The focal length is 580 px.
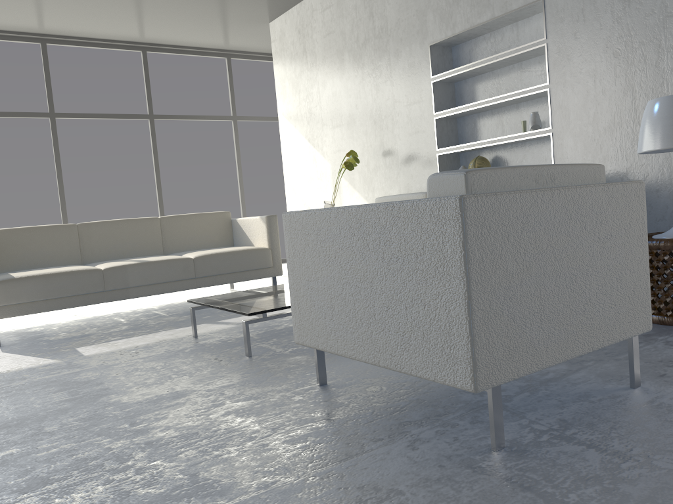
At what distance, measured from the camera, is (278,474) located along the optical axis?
1.32 meters

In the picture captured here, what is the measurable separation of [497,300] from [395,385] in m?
0.69

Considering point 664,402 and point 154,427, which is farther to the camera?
point 154,427

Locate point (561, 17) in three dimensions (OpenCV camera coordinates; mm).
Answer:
(1236, -1290, 3199)

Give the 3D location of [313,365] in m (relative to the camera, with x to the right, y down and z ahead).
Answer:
(-0.09, 0.44, 2.24)

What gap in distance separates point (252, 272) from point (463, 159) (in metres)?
1.71

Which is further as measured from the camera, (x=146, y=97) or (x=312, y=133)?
(x=146, y=97)

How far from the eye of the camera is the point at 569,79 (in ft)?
10.5

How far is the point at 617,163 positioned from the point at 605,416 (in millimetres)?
1939

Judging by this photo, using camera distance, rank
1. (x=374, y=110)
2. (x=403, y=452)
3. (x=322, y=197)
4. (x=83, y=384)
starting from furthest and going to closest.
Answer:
(x=322, y=197)
(x=374, y=110)
(x=83, y=384)
(x=403, y=452)

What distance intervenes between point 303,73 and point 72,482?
4595mm

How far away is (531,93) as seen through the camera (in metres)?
3.41

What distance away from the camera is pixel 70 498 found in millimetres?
1295

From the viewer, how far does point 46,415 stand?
1913 mm

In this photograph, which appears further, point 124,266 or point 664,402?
point 124,266

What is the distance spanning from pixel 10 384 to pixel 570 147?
2986 millimetres

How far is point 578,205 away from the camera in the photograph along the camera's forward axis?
148cm

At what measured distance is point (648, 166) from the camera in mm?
2905

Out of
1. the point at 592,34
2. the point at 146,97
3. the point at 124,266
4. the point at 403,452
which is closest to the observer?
the point at 403,452

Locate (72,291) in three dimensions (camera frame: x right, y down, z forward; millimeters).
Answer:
(-1536, 231, 3393)

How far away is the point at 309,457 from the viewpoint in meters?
1.40

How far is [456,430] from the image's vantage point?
4.88 ft

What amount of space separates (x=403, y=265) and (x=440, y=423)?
1.47 ft
